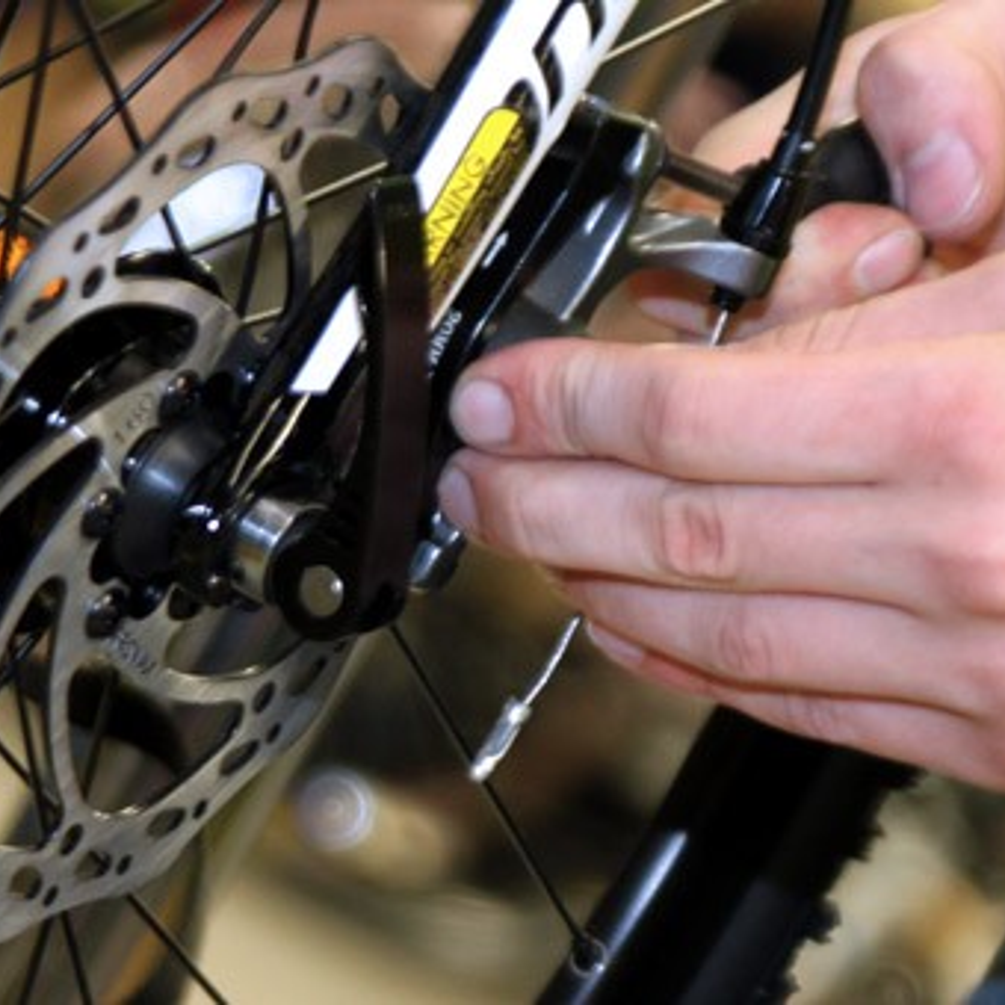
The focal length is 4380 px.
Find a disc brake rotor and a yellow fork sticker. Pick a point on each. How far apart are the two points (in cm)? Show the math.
Disc brake rotor: at (72, 512), depth ≈ 77.0 cm
Yellow fork sticker: at (474, 193), depth ≈ 78.4 cm
Offset in the image plane ≈ 9.0 cm
Depth offset = 78.4 − 77.0 = 1.4 cm
Straight-line distance = √(offset in the image plane² + depth offset²) = √(9.0² + 1.4²) = 9.1 cm
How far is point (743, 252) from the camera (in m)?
0.823
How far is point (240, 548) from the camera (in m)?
0.788
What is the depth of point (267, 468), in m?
0.797
